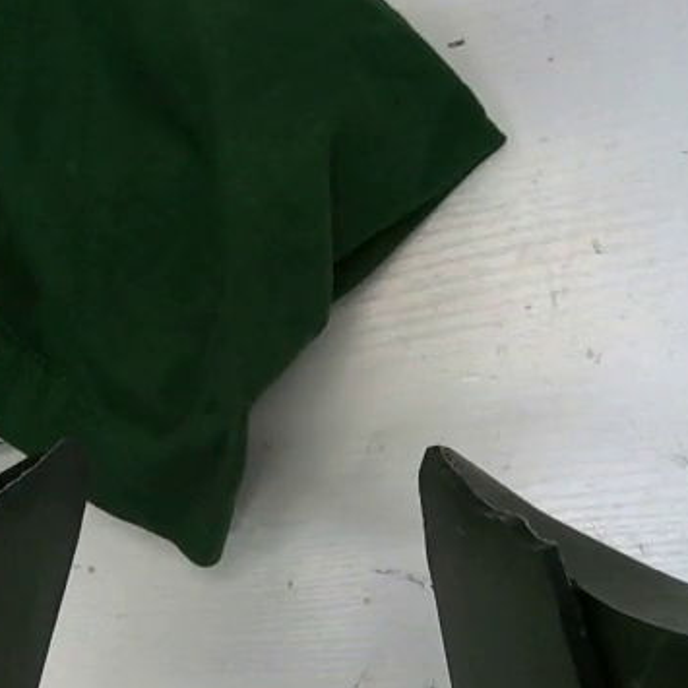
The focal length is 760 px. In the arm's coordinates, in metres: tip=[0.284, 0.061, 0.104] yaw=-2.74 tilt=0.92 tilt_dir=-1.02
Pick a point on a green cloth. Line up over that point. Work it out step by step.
Green cloth: pixel (173, 130)
Spot straight below the gripper: (319, 438)
Offset right in the image: about -0.038 m
Offset up in the image: about 0.088 m
Image right, in the arm's axes = (cos(yaw), sin(yaw)) = (cos(-2.74), sin(-2.74)) = (-0.920, -0.391)
Image up, in the arm's axes = (-sin(yaw), cos(yaw)) = (0.391, -0.920)
Move = offset right * image right + offset up * image up = -0.038 * (-0.920, -0.391) + 0.088 * (0.391, -0.920) = (0.069, -0.066) m
Goal = tip + move = (0.284, 0.061) + (0.069, -0.066) = (0.353, -0.005) m
Distance to move = sqrt(0.069^2 + (-0.066)^2) = 0.095 m
Lined up before moving (within 0.02 m)? 0.095 >= 0.02, so no
